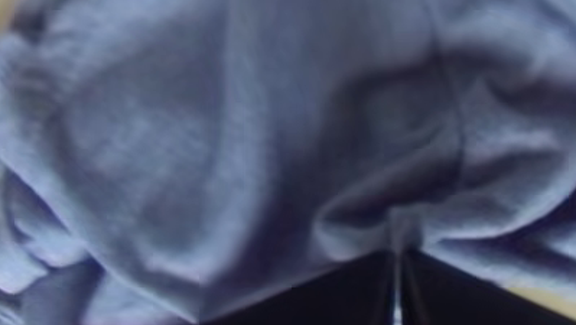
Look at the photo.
Work out how far pixel [448, 140] is from the camera's viewpoint. Tell me briefly.
Answer: Depth: 4.6 in.
In three-dimensional space, how far apart are the t-shirt at [344, 65] and pixel [140, 228]? Tell me briefly.
Answer: Approximately 3.0 in.
the camera and the t-shirt at [344, 65] less than 2 in apart? Answer yes or no.
Answer: No
